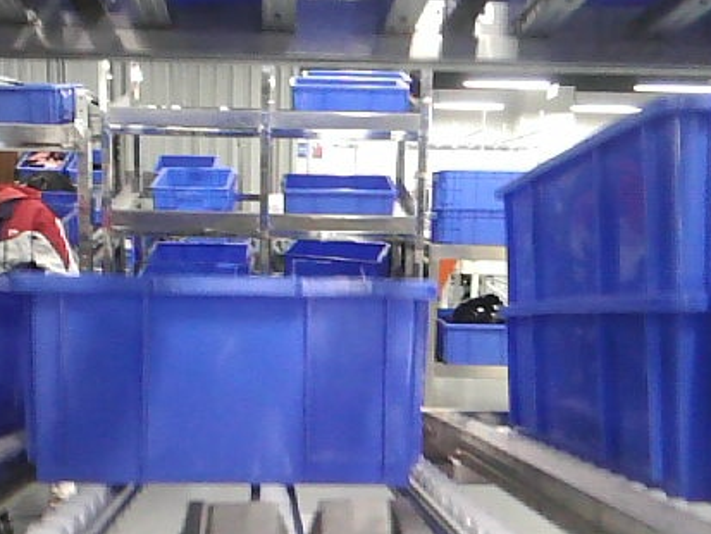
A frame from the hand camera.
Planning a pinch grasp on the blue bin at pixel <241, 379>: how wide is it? roughly 17.4 cm
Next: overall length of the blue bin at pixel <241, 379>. roughly 33.1 cm
